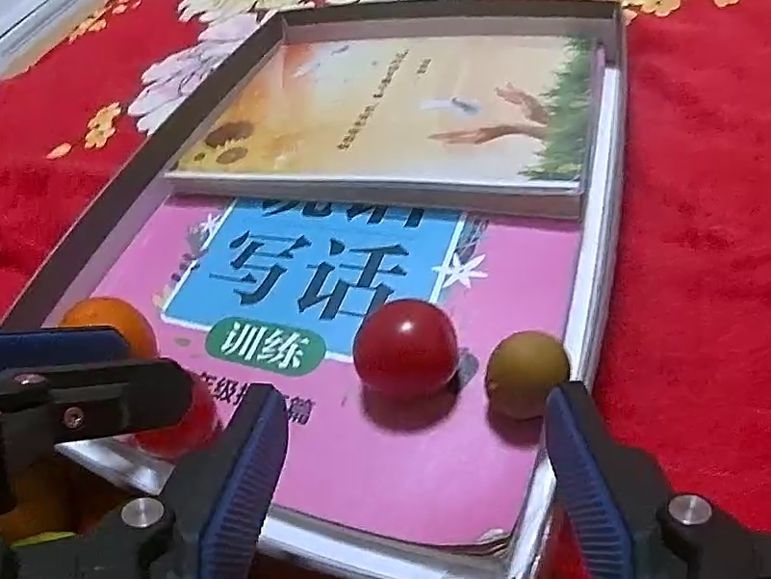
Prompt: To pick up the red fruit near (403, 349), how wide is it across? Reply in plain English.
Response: roughly 1.3 in

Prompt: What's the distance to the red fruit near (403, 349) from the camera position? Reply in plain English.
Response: Approximately 6.7 in.

